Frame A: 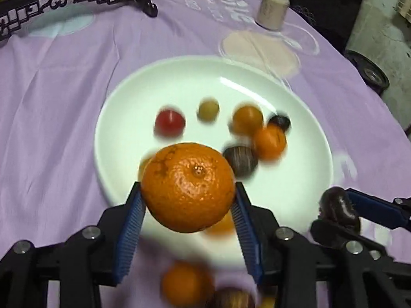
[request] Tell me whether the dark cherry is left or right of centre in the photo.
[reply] Right
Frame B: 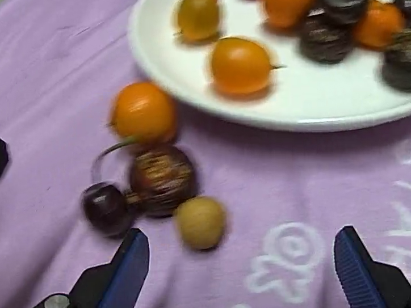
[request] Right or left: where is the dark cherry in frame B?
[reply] Left
